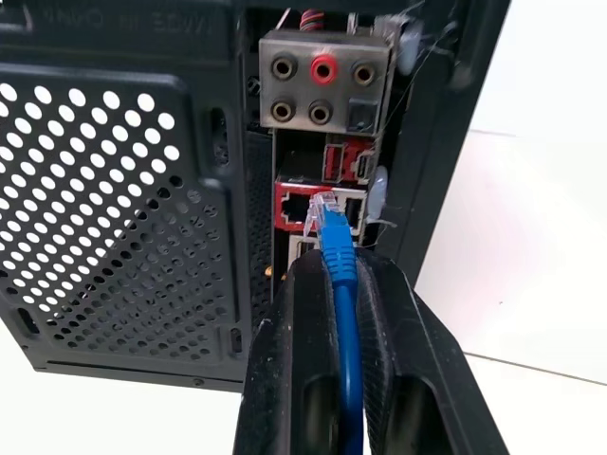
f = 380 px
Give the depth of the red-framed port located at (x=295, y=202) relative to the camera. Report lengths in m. 0.137
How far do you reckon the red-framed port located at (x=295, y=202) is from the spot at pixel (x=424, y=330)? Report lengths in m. 0.081
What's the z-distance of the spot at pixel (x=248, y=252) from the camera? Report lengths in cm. 14.8
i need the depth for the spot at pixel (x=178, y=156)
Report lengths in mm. 124
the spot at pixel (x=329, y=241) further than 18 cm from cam No
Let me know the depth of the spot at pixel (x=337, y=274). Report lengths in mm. 84
